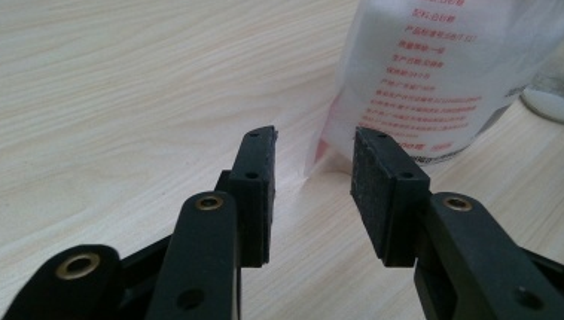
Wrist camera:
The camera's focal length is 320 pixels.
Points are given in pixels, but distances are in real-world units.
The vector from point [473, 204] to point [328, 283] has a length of 98 mm.
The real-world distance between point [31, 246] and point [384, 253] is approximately 156 mm.
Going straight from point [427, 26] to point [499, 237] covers 93 mm.
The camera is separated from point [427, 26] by 123 mm.
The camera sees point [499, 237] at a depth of 61 mm.
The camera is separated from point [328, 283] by 154 mm.
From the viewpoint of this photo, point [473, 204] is 72 mm away.
